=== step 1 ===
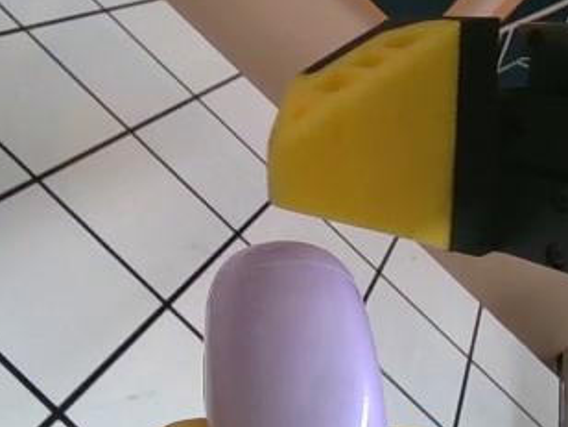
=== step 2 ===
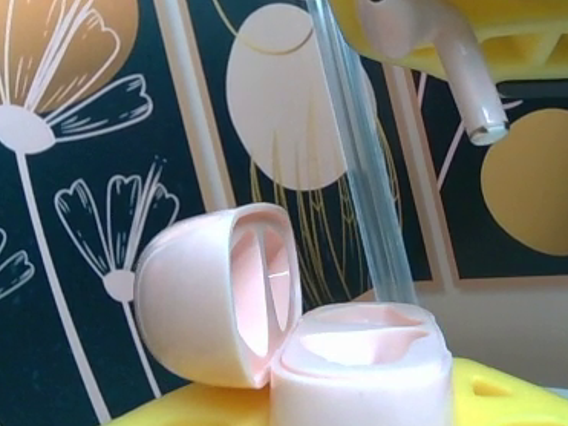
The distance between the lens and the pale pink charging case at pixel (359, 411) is 5.9 centimeters.
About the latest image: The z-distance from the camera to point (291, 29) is 80.9 centimeters.
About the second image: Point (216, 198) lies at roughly 70.0 centimeters from the camera.
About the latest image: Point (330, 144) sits 84.4 centimeters from the camera.
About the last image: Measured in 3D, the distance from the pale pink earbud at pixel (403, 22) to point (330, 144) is 76.4 centimeters.
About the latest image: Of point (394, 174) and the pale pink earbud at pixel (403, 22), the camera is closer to the pale pink earbud at pixel (403, 22).
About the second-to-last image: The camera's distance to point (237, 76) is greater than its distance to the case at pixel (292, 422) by 57.5 centimeters.
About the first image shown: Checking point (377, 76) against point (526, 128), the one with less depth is point (377, 76).
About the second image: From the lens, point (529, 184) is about 71.7 centimeters away.
